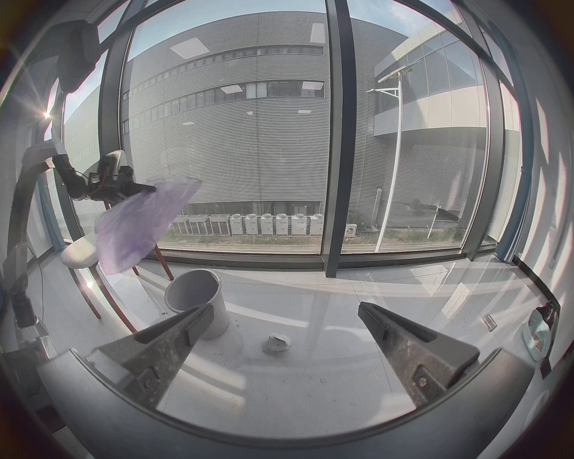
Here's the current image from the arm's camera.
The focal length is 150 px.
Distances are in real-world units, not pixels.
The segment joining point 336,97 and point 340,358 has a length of 44.1 inches.
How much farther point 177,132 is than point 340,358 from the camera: 8.7 inches.
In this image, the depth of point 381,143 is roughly 27.4 inches.
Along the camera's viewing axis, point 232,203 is 34.7 inches out.
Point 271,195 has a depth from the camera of 33.8 inches.
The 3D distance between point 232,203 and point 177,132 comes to 21.8 inches.
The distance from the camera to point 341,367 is 17.4 inches.
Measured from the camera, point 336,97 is 22.4 inches away.
